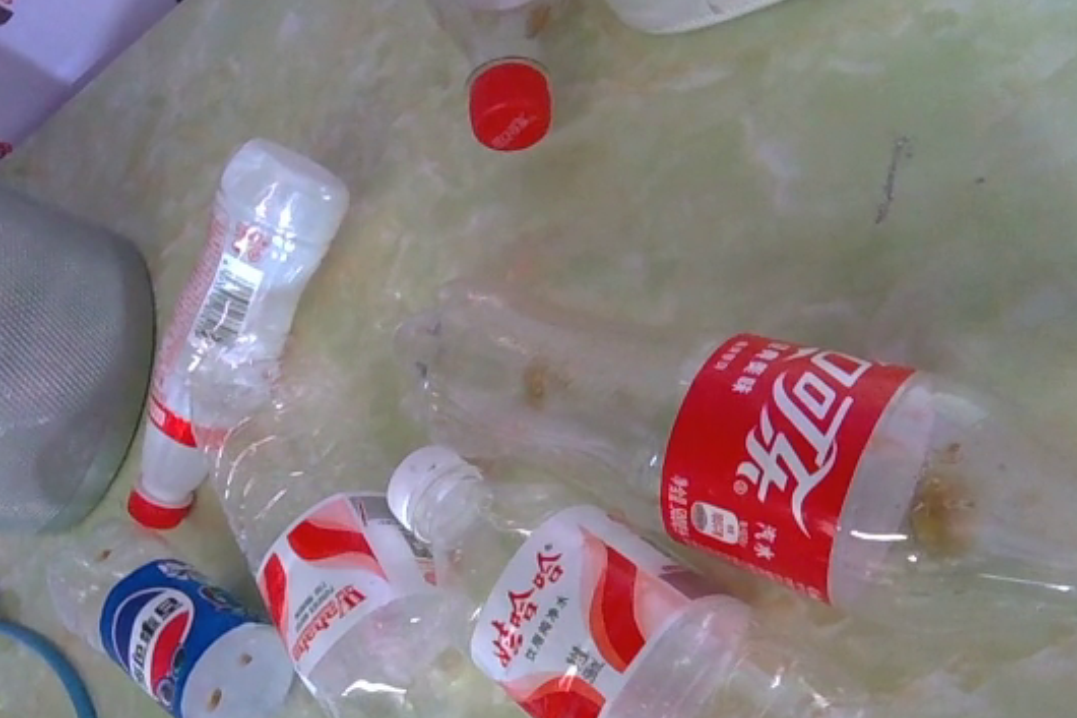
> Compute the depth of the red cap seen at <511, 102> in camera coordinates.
28.3 cm
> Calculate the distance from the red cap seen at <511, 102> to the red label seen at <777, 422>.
16.5 cm
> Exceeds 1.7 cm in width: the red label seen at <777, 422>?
Yes
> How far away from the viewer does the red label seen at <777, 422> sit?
18.6 cm
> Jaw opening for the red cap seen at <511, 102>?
2.9 cm
